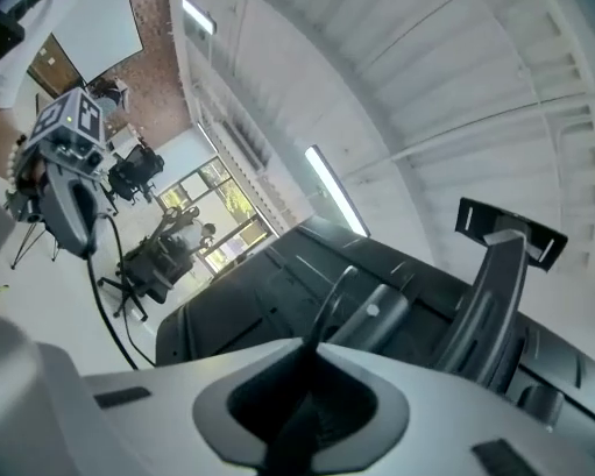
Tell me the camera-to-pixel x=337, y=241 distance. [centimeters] approx. 53 cm
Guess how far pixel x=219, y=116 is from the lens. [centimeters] approx. 382 cm
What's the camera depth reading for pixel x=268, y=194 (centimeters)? approx. 458 cm
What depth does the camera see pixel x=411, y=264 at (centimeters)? approx. 38 cm
